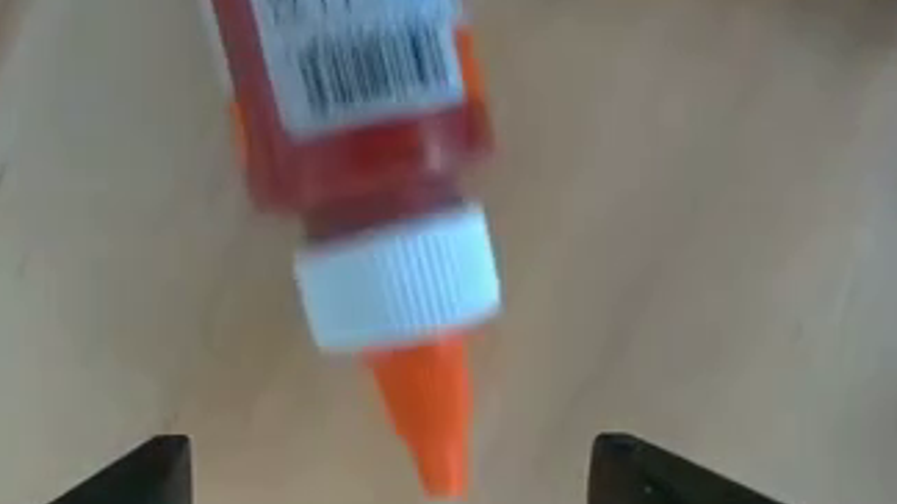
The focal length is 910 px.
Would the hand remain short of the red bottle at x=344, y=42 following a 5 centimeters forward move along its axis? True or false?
false
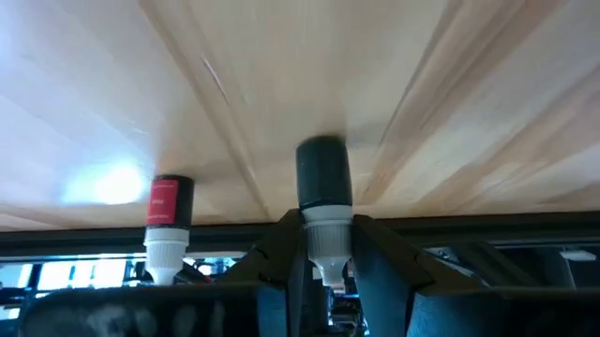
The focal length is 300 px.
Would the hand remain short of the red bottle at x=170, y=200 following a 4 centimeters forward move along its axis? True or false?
false
